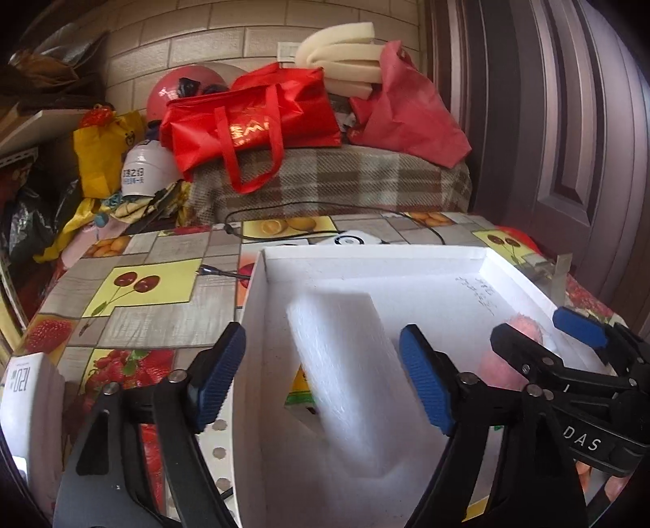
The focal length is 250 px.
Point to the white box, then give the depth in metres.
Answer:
(366, 260), 0.268 metres

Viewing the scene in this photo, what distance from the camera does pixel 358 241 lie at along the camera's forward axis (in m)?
0.36

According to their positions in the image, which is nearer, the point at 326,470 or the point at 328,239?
the point at 326,470

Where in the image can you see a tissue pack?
(349,379)

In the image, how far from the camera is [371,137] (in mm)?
553

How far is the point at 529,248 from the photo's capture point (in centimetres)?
38.5

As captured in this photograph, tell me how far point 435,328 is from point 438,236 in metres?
0.24

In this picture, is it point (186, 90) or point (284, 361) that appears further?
point (186, 90)

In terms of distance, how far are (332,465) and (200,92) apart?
710 millimetres

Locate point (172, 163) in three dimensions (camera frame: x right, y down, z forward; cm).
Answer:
(-38.6, -26.9, 52.4)

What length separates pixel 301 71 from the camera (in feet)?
1.44

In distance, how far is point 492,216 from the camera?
0.65 metres

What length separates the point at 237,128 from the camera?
42.3 centimetres

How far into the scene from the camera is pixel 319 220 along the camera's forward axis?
436mm

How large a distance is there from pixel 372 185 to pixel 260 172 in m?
0.25

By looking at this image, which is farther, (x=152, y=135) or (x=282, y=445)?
(x=152, y=135)

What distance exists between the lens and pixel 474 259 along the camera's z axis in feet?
0.94

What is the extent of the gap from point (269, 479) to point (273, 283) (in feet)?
0.63

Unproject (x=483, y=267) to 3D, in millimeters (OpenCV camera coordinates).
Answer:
(218, 0, 290)
